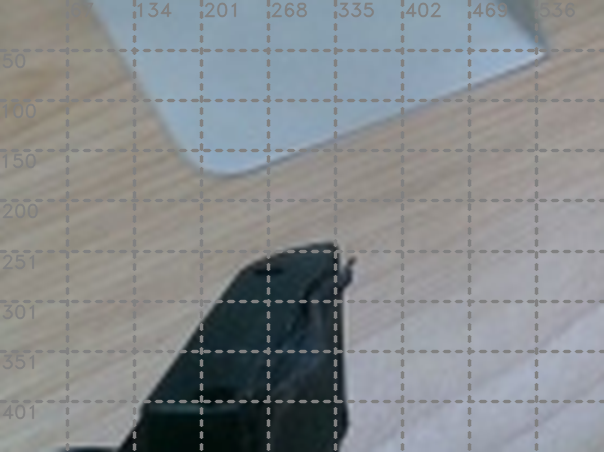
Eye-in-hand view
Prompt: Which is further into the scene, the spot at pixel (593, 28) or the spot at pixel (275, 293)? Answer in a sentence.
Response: Of the spot at pixel (593, 28) and the spot at pixel (275, 293), the more remote from the camera is the spot at pixel (593, 28).

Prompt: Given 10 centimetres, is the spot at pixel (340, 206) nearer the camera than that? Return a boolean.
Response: false

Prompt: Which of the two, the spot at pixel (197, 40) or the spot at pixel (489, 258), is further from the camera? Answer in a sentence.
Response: From the camera's viewpoint, the farther of the spot at pixel (197, 40) and the spot at pixel (489, 258) is the spot at pixel (197, 40).

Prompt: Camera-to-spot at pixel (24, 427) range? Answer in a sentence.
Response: The spot at pixel (24, 427) has a depth from the camera of 16.3 centimetres.

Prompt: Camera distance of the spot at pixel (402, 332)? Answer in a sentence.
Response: From the look of it, the spot at pixel (402, 332) is 16.9 centimetres from the camera.

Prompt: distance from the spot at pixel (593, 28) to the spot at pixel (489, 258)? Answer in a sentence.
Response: Taking depth into account, the spot at pixel (593, 28) and the spot at pixel (489, 258) are 7.6 centimetres apart.

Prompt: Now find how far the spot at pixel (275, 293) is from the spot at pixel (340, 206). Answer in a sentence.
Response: The spot at pixel (275, 293) lies at a distance from the spot at pixel (340, 206) of about 10.2 centimetres.

